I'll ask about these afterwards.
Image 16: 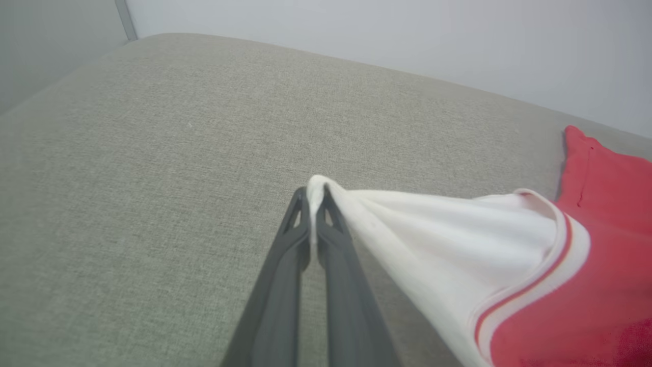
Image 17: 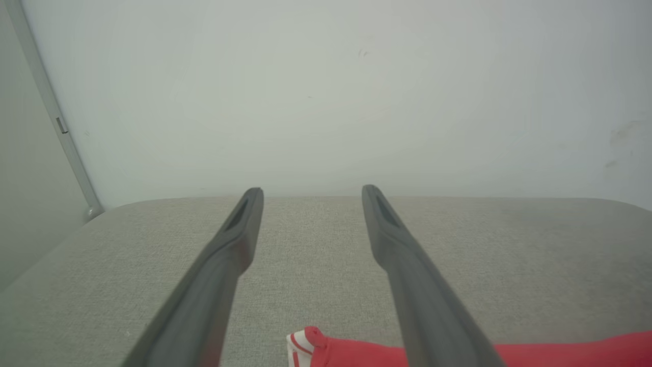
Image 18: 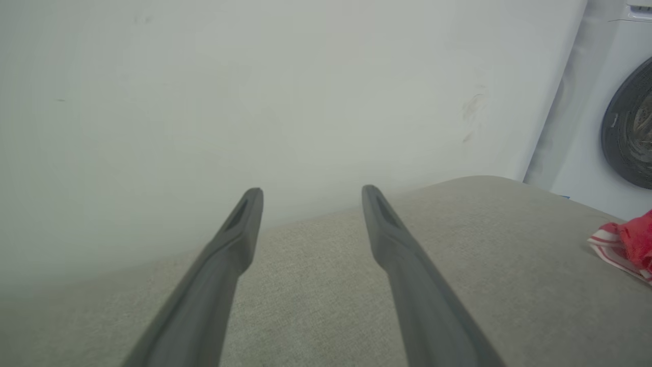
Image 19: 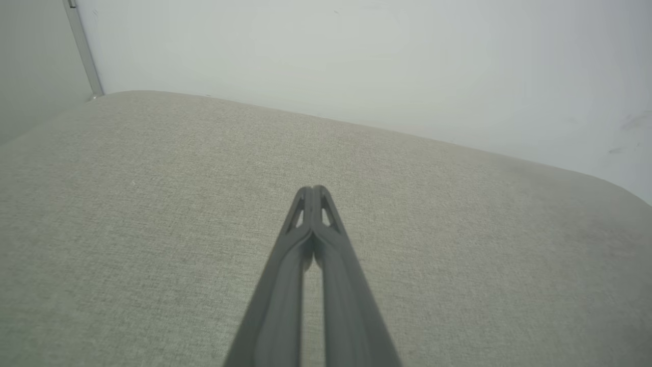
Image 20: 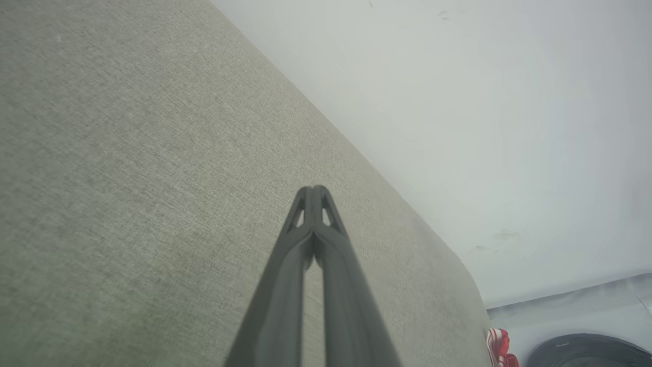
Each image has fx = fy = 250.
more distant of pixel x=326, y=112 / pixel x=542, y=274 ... pixel x=542, y=274
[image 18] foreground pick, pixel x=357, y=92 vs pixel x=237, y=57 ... pixel x=237, y=57
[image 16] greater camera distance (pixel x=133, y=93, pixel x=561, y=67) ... pixel x=561, y=67
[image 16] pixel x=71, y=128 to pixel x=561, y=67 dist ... 80.4 centimetres
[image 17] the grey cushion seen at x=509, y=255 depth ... 32.8 centimetres
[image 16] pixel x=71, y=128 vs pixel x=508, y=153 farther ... pixel x=508, y=153
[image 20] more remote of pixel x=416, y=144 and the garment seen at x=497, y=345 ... pixel x=416, y=144
